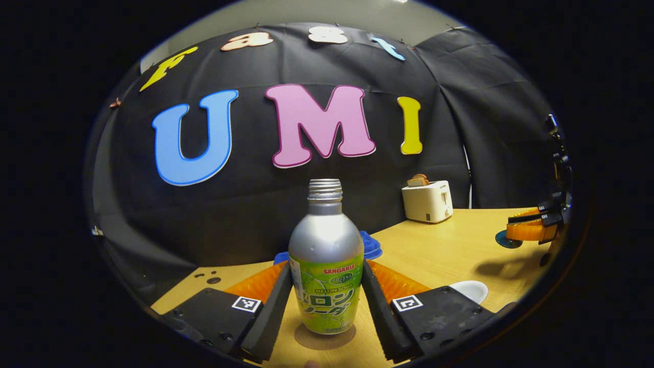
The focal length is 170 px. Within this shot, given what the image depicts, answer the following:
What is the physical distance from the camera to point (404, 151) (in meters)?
0.622

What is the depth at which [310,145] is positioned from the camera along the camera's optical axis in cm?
47.0

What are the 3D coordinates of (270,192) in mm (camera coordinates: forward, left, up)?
(452, 162, -19)

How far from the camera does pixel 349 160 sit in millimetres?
530

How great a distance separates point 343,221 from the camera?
112mm

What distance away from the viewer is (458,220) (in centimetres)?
47.6

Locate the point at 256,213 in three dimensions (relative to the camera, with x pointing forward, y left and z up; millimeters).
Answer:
(446, 206, -89)

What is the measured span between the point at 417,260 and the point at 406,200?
393 mm

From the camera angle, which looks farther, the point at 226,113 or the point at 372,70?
the point at 372,70

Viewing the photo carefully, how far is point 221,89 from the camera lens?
0.354 metres

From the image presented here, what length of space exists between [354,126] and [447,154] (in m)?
0.510

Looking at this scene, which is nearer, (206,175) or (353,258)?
(353,258)

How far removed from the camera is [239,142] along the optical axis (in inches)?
15.54

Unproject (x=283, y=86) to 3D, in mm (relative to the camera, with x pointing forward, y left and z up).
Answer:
(422, 141, 371)

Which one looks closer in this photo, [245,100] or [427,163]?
[245,100]

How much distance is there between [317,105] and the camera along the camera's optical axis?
46.1 cm

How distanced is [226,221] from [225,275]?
21.4 centimetres

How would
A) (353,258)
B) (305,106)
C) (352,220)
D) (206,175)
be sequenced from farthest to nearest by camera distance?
(352,220)
(305,106)
(206,175)
(353,258)

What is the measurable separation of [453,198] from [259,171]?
820mm

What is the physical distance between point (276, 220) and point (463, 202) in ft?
2.769

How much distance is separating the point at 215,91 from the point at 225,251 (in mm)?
595

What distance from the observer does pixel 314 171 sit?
1.610ft

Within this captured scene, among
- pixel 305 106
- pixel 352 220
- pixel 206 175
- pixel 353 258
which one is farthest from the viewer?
pixel 352 220
